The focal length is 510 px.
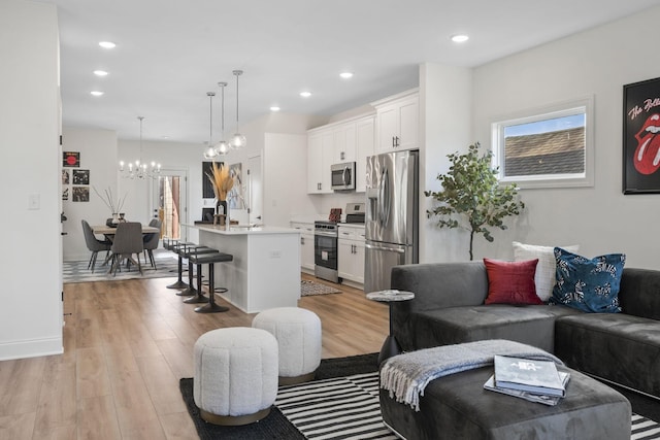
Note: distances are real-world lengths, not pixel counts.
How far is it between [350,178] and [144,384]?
15.7 feet

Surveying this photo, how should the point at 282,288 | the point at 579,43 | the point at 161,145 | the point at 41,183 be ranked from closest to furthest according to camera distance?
the point at 41,183 → the point at 579,43 → the point at 282,288 → the point at 161,145

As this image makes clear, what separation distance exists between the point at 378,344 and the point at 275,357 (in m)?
1.59

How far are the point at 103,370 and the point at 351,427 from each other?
1.85 m

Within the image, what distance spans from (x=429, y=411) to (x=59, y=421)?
1891 mm

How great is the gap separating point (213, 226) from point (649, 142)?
15.4 ft

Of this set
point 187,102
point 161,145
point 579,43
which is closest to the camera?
point 579,43

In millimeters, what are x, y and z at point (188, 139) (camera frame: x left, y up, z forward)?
(3291, 1867, 11883)

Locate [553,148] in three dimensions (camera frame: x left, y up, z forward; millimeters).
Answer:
(-2126, 678, 4875)

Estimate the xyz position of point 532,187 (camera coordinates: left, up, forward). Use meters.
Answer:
(-1.98, 0.32, 5.01)

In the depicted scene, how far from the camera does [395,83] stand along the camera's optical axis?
6.46 metres

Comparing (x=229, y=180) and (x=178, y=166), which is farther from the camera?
(x=178, y=166)

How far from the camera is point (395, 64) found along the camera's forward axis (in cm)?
555

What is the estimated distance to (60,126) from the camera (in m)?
4.23

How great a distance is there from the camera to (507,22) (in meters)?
4.26

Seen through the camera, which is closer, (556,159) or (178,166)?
(556,159)

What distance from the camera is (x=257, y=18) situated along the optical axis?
420 centimetres

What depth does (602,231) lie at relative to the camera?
432cm

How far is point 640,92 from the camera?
13.1 feet

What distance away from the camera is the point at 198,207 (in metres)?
12.6

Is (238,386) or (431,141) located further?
(431,141)

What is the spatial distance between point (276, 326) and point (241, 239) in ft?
7.79

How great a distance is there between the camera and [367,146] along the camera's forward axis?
7.09m
